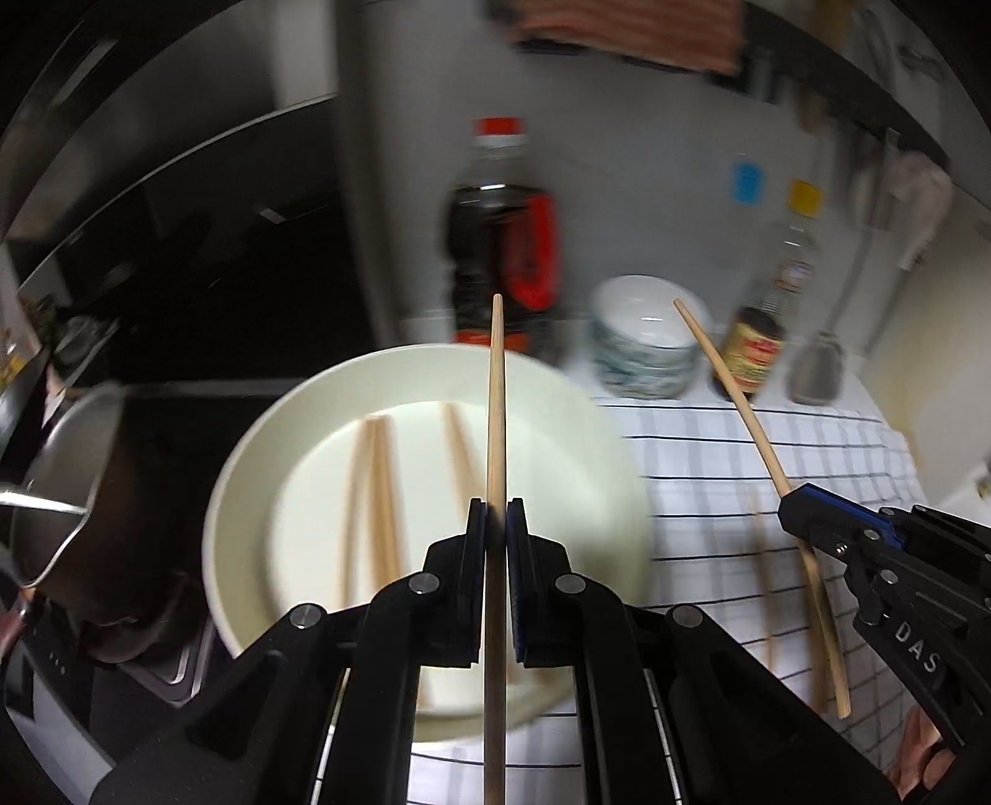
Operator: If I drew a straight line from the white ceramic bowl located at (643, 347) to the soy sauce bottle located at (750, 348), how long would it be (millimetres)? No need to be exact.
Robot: Approx. 140 mm.
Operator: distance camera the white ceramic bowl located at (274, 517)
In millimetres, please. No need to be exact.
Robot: Approx. 260 mm.
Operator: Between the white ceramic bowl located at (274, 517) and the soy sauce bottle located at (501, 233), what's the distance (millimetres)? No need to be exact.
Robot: Approx. 285 mm.
